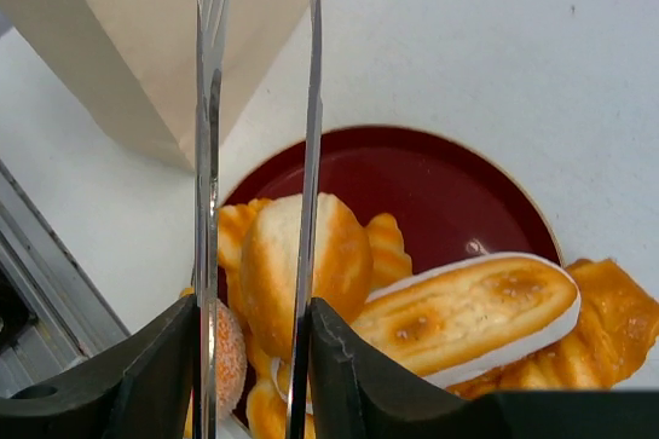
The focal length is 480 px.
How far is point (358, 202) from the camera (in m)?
0.44
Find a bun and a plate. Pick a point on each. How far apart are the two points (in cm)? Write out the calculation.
Bun: pixel (454, 322), depth: about 29.6 cm
Plate: pixel (456, 206), depth: about 41.7 cm
Difference across the image: about 9.8 cm
Depth difference = 41.7 - 29.6 = 12.1 cm
Distance = sqrt(difference across the image^2 + depth difference^2) = sqrt(9.8^2 + 12.1^2) = 15.6 cm
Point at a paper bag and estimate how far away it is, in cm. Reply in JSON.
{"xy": [109, 22], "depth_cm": 28.5}
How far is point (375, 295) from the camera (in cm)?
32.2
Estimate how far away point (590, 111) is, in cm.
42.3
